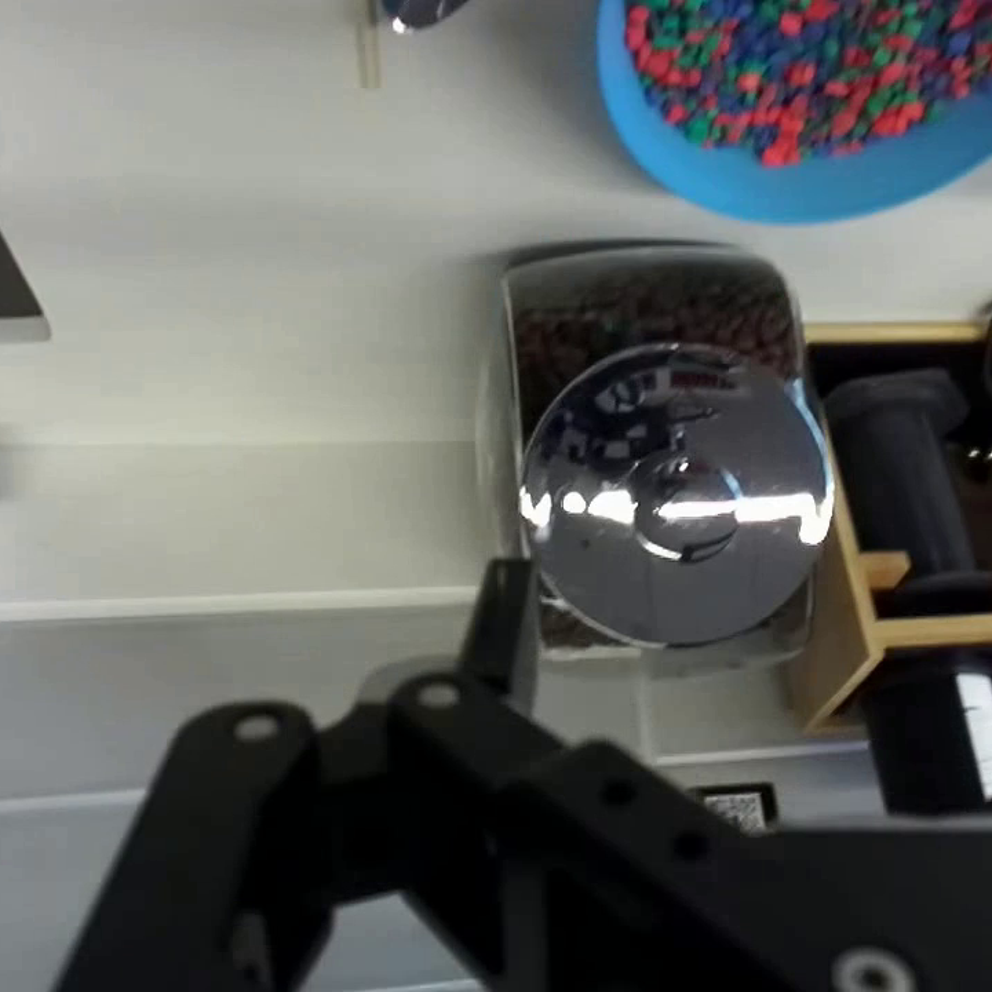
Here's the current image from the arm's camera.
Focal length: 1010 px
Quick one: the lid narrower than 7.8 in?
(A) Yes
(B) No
A
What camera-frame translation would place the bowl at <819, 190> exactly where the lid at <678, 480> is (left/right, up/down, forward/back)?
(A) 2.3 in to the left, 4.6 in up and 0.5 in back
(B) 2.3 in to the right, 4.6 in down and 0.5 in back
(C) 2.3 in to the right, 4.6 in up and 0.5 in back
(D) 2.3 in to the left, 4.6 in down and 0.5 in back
D
